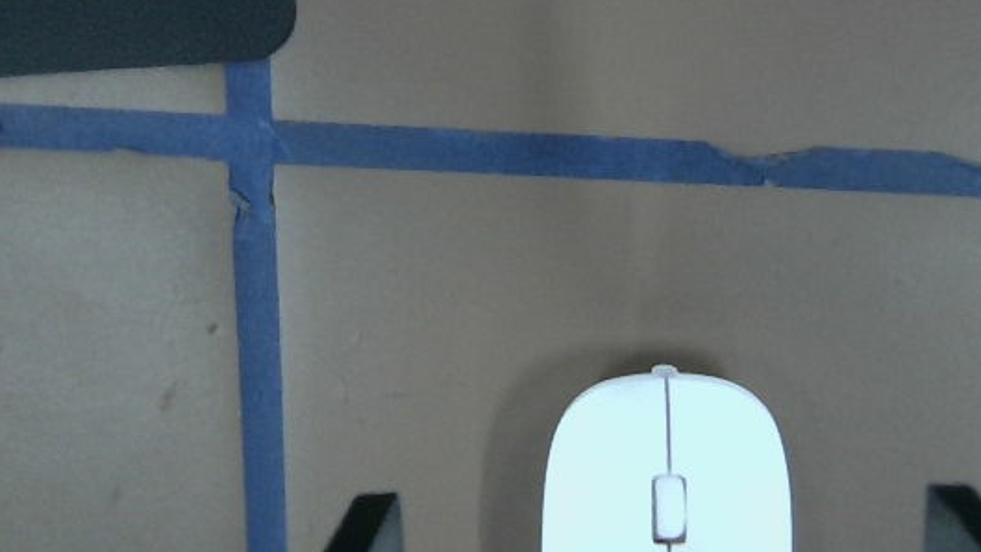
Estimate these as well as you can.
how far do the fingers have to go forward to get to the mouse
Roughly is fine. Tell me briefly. 3cm.
